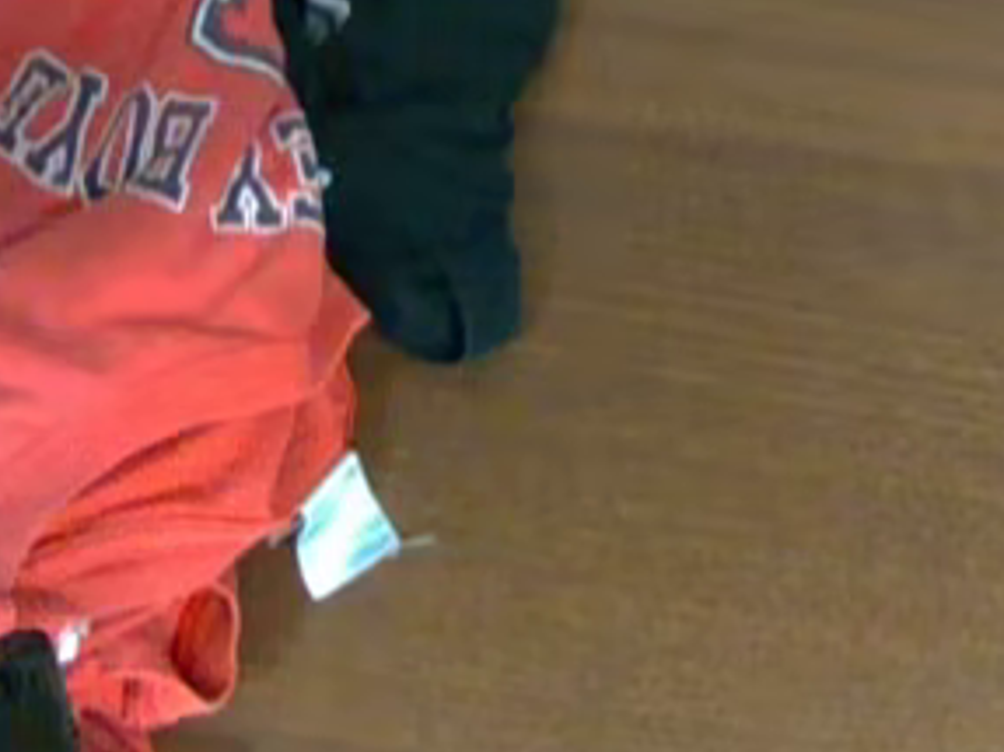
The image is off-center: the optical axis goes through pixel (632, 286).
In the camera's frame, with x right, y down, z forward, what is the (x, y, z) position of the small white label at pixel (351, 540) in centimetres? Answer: [-9.0, 8.3, 37.1]
